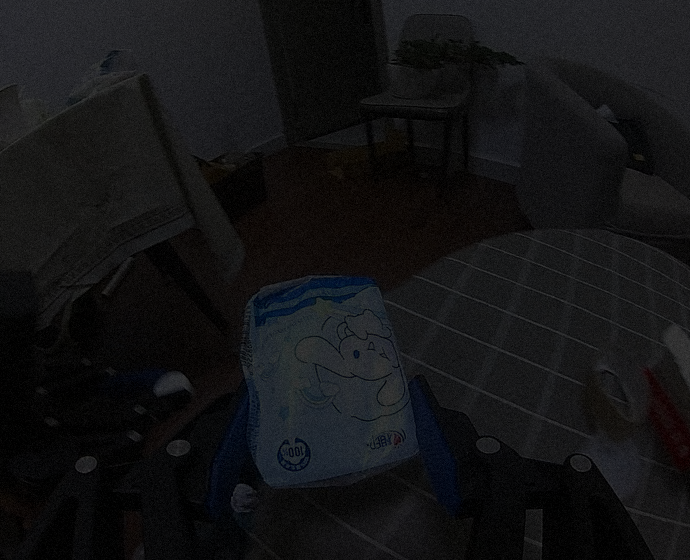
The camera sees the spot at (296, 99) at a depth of 2114 mm.
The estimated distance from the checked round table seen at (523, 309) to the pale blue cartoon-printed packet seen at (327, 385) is 164 mm.
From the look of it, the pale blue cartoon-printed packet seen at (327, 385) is 105 mm from the camera.
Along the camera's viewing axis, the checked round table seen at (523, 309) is 205 mm out.
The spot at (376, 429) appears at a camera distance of 99 mm.
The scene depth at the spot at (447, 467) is 72 mm.
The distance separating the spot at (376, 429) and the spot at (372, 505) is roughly 61 mm.
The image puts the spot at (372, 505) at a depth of 126 mm.
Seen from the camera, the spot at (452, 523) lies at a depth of 114 mm.
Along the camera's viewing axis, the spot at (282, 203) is 1524 mm out.
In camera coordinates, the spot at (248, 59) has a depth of 1717 mm.
